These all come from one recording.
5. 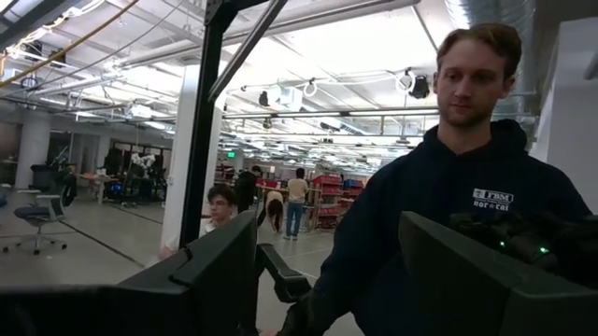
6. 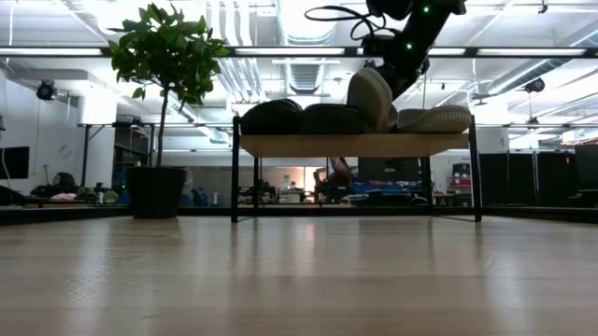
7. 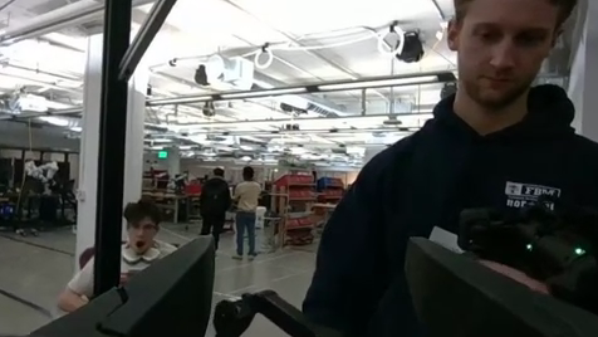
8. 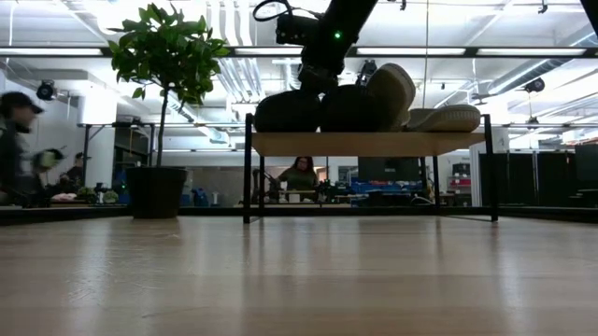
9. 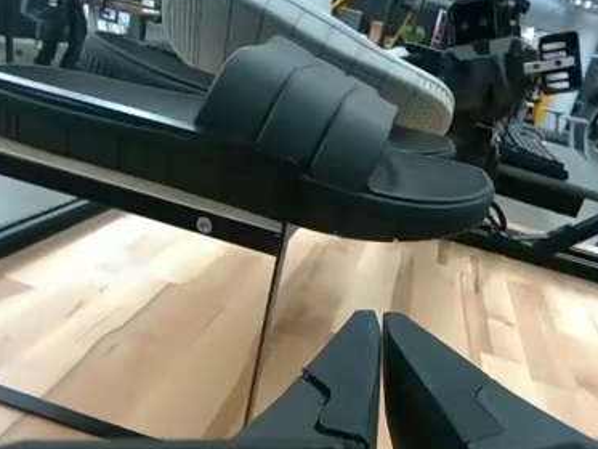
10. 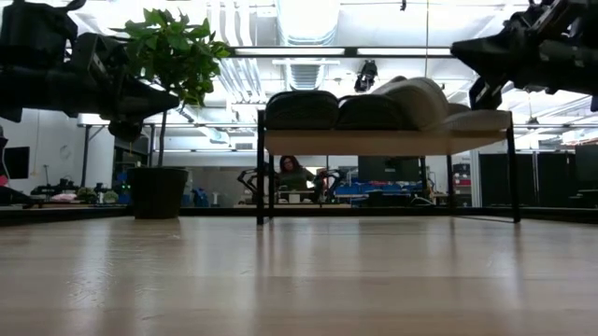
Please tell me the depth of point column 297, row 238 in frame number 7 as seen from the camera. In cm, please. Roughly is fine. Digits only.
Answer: 548
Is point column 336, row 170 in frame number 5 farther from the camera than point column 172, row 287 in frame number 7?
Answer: Yes
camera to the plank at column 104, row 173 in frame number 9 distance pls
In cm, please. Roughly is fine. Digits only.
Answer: 23
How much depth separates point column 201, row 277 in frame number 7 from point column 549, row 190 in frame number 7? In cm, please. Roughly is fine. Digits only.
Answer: 47
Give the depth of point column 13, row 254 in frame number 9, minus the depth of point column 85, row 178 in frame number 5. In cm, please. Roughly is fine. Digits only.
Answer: -488
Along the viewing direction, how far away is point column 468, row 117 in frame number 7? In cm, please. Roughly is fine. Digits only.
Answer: 63
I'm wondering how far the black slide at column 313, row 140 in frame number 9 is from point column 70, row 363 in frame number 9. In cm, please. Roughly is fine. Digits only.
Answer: 21
